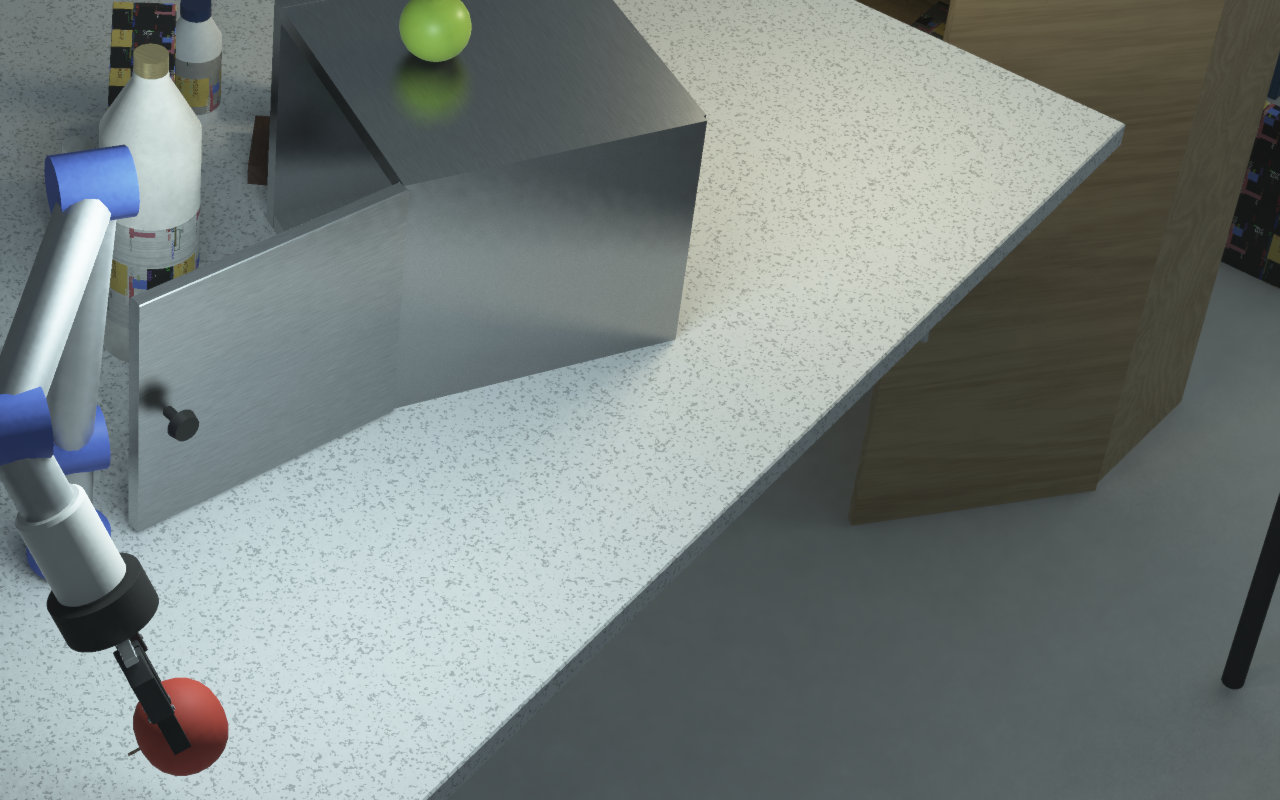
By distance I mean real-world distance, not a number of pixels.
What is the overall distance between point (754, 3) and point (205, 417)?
98.1 centimetres

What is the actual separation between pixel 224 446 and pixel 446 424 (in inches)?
8.93

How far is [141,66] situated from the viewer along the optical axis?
278.6 cm

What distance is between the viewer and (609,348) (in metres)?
3.035

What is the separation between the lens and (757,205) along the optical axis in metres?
3.238

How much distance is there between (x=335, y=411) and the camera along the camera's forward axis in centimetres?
289.1

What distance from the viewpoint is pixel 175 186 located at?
284.2 centimetres

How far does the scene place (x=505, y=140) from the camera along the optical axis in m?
2.852

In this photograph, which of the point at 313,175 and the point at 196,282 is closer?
the point at 196,282

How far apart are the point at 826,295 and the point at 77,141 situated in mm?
717

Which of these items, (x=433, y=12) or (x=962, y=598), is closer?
(x=433, y=12)

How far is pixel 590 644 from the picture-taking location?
2.766m

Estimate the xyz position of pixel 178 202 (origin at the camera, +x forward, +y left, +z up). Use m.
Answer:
(2.856, 0.400, 0.171)

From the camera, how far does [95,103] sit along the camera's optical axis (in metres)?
3.251

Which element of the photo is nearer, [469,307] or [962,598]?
[469,307]

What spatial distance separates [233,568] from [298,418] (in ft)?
0.511

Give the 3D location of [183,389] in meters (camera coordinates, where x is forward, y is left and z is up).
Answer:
(2.732, 0.378, 0.009)

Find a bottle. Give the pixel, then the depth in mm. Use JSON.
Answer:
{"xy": [199, 59], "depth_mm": 3186}
